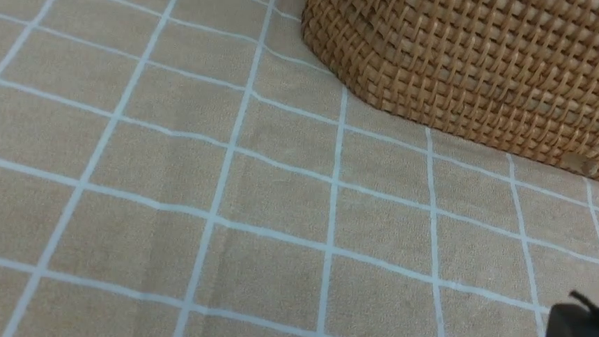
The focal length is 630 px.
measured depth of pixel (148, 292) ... 0.21 m
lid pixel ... Lid not visible
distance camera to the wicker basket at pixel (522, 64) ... 0.28 m
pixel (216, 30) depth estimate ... 0.33 m
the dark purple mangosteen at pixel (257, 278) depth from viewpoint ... Dark purple mangosteen not found
